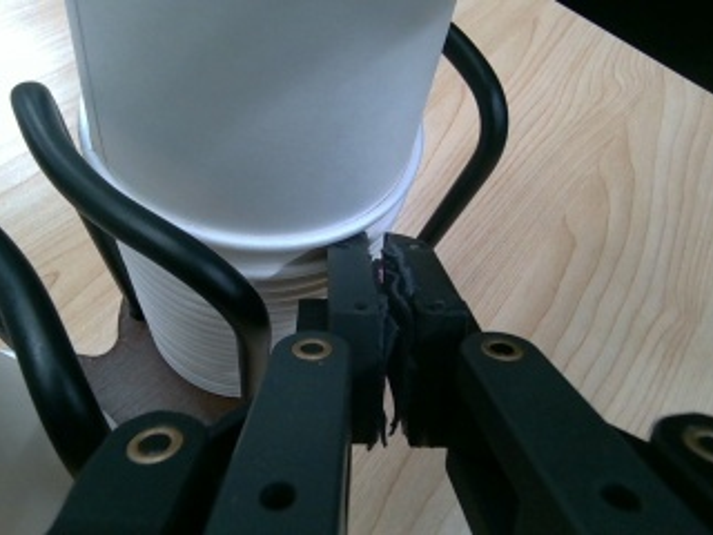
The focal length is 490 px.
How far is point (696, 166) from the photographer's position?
1.063ft

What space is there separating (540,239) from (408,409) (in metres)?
0.206

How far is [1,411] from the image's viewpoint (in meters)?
0.080

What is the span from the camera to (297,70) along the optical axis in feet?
0.231

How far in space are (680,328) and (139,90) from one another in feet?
0.900

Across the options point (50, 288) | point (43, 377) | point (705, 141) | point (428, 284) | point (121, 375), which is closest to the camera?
point (43, 377)

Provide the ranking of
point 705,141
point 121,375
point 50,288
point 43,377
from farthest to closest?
point 705,141 → point 50,288 → point 121,375 → point 43,377

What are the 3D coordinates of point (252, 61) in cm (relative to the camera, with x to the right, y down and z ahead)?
(-1.5, -2.9, 6.8)

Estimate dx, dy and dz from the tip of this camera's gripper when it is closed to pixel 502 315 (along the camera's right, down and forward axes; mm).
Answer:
(66, 15, 120)

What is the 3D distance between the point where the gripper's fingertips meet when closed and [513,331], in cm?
13.8

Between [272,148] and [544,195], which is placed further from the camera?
[544,195]

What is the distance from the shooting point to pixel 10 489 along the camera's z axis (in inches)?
3.11

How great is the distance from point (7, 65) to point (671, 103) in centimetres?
42.2

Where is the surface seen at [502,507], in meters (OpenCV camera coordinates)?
(0.020, 0.033, 0.067)

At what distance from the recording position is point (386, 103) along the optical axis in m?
0.084

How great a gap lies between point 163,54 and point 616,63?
0.389 m

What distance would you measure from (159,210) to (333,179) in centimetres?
3.0

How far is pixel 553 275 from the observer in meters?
0.253

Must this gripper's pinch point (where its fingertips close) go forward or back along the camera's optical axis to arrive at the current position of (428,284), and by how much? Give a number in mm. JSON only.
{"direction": "back", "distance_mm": 29}

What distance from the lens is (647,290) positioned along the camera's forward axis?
26.2cm

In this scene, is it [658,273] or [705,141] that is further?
[705,141]

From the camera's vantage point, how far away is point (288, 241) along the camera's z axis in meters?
0.085

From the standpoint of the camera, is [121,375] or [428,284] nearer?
[428,284]

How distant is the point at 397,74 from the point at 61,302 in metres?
0.173

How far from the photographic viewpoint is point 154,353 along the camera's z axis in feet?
0.578

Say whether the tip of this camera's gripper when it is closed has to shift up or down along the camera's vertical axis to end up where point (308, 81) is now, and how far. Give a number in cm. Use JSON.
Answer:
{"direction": "up", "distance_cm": 3.5}

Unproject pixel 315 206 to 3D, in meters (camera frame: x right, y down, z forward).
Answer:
(-0.007, -0.010, 0.082)
